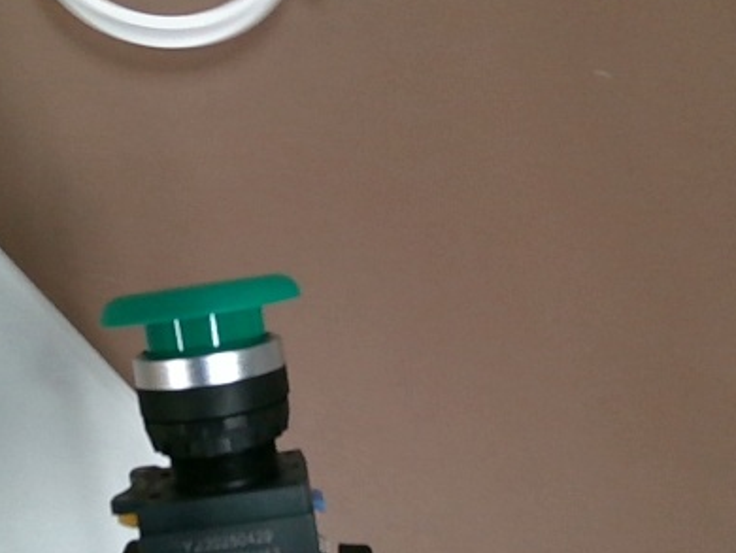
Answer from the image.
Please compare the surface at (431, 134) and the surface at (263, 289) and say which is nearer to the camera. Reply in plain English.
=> The surface at (263, 289) is closest.
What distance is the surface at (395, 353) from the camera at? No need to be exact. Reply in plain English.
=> The depth is 433 mm.
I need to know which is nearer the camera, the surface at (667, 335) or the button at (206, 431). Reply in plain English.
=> Pretty sure it's the button at (206, 431).
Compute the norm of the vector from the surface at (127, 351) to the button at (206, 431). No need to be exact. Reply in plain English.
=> They're about 279 mm apart.
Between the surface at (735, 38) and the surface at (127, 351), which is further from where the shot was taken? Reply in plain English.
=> It would be the surface at (735, 38).
